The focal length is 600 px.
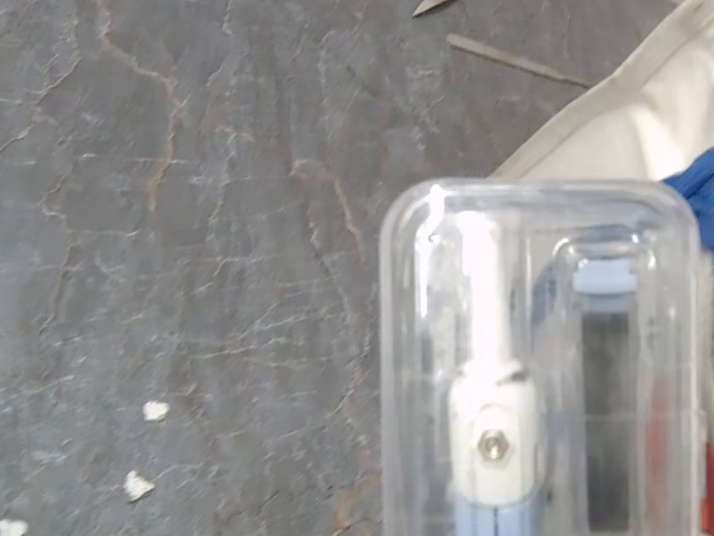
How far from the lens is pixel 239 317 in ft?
1.088

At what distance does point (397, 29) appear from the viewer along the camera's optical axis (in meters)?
0.442

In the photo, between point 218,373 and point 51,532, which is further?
point 218,373

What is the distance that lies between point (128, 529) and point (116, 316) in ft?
0.288

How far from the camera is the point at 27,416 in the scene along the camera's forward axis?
296 millimetres

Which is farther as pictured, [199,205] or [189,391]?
[199,205]

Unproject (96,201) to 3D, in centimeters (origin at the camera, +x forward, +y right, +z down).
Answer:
(33.9, -11.7, -3.1)

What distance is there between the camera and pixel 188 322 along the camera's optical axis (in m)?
0.325

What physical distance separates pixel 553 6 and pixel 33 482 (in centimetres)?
47.5

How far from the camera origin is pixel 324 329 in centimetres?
34.0

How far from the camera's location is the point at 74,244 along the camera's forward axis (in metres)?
0.328

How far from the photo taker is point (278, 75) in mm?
399

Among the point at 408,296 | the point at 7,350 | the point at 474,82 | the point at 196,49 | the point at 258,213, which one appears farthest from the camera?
the point at 474,82

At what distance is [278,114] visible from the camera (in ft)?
1.269

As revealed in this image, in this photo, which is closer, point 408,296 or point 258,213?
point 408,296

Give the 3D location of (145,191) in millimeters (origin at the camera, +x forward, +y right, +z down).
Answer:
(347, -99, -37)

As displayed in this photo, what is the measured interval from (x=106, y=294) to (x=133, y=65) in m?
0.126

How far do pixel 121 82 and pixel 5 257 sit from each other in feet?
0.343

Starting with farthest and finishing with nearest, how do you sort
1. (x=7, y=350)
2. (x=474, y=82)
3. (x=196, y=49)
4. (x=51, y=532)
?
(x=474, y=82) → (x=196, y=49) → (x=7, y=350) → (x=51, y=532)

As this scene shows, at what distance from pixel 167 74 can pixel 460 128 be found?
0.179 m

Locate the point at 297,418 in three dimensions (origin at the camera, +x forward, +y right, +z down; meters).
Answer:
(0.318, -0.024, 0.069)

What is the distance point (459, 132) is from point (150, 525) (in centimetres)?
27.8

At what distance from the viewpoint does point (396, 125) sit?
408 millimetres
